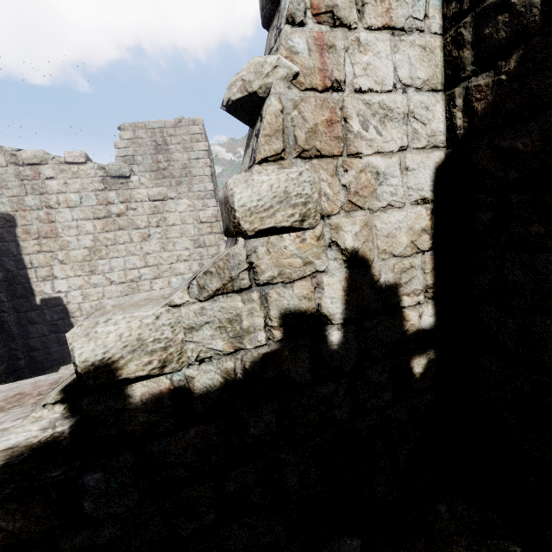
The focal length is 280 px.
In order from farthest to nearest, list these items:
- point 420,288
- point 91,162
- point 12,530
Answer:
point 91,162 > point 420,288 > point 12,530

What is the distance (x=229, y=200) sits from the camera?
2043 mm

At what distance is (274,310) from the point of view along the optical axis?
2213 millimetres

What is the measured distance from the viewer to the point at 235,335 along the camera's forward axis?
7.00 ft

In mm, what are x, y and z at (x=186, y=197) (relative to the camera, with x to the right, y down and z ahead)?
(-4829, -4269, 14930)

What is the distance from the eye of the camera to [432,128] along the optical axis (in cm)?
250

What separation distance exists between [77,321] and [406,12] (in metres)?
11.8

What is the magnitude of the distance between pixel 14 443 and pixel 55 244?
998 cm

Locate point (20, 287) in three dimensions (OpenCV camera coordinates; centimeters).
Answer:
(-861, 39, 929)

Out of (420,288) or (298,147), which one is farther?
(420,288)

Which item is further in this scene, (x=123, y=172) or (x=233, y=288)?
(x=123, y=172)

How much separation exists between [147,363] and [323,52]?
2.65 metres

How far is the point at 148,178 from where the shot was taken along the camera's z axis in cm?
1454

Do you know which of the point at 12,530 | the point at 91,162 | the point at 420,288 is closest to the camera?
the point at 12,530

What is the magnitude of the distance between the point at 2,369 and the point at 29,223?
4.74m

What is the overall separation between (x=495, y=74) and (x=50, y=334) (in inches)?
502

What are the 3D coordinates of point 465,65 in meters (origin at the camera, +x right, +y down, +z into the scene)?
(1.57, -1.75, 2.29)

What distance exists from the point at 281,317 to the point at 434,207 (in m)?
1.79

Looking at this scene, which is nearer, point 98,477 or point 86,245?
point 98,477

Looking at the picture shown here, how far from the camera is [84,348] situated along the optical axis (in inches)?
70.5

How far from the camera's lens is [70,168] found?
9.38 meters

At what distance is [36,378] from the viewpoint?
236cm

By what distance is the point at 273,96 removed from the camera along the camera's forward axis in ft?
6.69
